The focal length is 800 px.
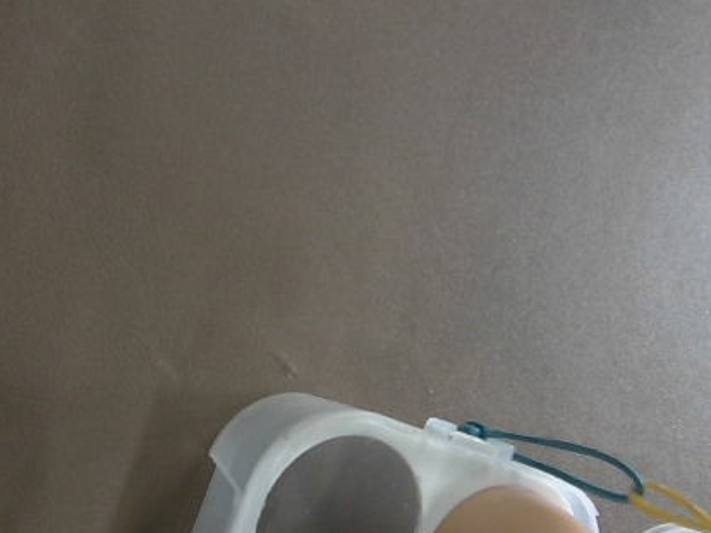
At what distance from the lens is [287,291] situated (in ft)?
0.655

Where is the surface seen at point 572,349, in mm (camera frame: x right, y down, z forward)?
(67, 26, 246)

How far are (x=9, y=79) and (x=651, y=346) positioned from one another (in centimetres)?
20.4

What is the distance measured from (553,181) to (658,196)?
0.044 m

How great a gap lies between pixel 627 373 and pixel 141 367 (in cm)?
15.7

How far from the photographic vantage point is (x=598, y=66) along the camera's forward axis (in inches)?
9.69

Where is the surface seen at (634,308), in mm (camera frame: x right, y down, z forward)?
(89, 14, 258)

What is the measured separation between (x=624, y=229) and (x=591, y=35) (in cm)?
5.9

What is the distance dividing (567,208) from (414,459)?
0.325 ft

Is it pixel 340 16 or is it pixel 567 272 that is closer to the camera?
pixel 340 16

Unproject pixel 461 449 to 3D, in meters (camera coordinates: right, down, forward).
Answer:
(0.025, 0.043, 0.188)

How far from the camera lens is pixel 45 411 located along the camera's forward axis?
17.2 cm

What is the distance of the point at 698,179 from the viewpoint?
270 millimetres

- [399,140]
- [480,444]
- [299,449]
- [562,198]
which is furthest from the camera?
[562,198]

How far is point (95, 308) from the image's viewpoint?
0.581 feet

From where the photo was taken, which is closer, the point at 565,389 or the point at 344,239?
the point at 344,239

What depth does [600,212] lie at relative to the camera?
24.9cm

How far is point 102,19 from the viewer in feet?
0.578

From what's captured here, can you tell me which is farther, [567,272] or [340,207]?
[567,272]

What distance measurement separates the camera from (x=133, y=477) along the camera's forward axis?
7.16 inches

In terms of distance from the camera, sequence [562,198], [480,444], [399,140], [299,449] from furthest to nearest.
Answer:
[562,198], [399,140], [480,444], [299,449]

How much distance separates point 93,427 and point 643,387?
17.5 centimetres

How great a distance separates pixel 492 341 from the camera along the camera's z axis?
231mm
